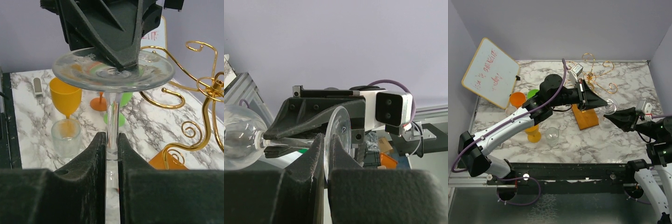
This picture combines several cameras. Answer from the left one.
pixel (180, 137) camera distance: 614 mm
pixel (122, 45) distance to camera: 121 mm
pixel (178, 122) camera range: 670 mm
measured depth of pixel (149, 83): 90 mm
distance from camera to pixel (3, 191): 31 mm
distance from camera to pixel (82, 78): 94 mm
